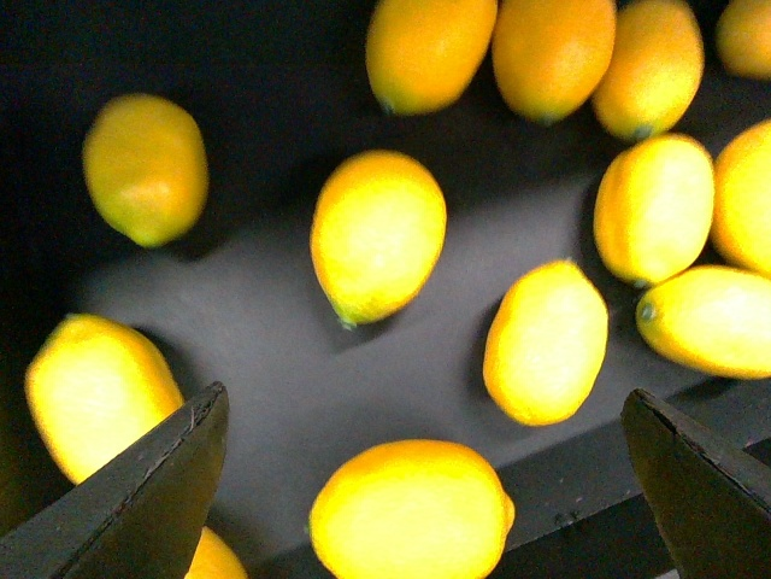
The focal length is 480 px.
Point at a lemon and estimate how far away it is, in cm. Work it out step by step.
Pixel: (376, 235)
Opposite edges: (349, 159), (407, 304)
Span in pixels = √((407 − 349)² + (304 − 159)²) = 156 px
Real span ≈ 7.3 cm
Distance = focal length × real span / span in pixels = 480 × 7.3 / 156 = 22.5 cm
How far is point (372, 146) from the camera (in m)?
0.278
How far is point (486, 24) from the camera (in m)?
0.238
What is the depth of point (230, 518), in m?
0.231
